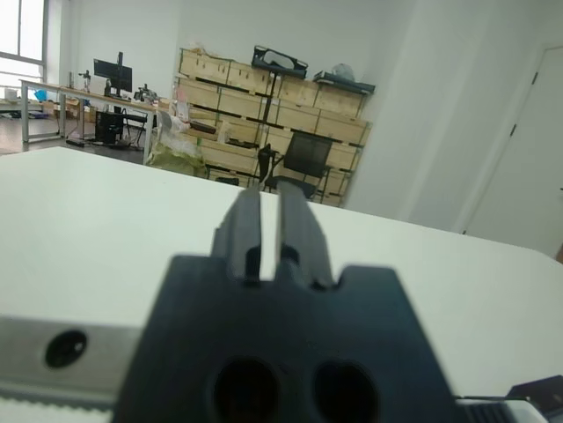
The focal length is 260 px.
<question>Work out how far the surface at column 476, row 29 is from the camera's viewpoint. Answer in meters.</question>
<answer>2.144 meters</answer>
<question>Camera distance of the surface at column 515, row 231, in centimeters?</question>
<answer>198.5 centimeters</answer>
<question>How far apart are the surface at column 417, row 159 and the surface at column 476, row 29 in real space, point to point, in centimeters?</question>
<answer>116.2 centimeters</answer>
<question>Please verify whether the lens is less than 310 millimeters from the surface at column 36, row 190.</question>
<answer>No</answer>
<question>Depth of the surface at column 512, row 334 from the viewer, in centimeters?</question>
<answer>31.0 centimeters</answer>
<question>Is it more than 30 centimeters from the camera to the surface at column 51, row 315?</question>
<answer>No</answer>
